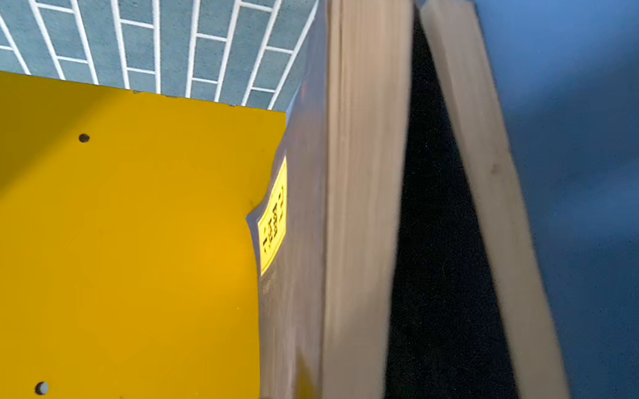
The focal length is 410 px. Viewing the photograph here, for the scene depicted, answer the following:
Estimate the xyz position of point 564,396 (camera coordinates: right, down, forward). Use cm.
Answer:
(4.5, 3.4, 7.9)

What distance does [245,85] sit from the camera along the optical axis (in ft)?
1.899

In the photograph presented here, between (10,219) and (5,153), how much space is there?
0.038 metres

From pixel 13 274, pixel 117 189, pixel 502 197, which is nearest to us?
pixel 502 197

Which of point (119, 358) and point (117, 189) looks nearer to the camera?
point (119, 358)

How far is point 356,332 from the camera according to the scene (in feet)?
0.228

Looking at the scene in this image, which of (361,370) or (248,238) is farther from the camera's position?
(248,238)

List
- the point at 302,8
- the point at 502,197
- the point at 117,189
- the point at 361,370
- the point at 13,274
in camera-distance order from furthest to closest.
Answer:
the point at 302,8, the point at 117,189, the point at 13,274, the point at 502,197, the point at 361,370

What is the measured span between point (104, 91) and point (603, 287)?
0.275 m

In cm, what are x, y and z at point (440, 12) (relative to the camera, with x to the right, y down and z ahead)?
(3.1, -4.5, 10.5)

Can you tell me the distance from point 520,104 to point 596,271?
37mm

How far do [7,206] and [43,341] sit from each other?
7.2 cm

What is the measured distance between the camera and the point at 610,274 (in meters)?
0.073

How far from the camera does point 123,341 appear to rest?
220mm

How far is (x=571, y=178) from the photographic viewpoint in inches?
3.20

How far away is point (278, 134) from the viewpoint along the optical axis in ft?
0.953

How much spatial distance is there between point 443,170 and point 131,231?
0.197 meters

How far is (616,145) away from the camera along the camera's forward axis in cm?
7.3

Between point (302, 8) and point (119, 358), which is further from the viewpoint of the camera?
point (302, 8)

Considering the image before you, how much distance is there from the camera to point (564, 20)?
8.4 cm

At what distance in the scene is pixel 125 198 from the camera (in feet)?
0.796

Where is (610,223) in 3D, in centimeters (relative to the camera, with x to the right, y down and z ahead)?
(5.0, 0.4, 7.4)
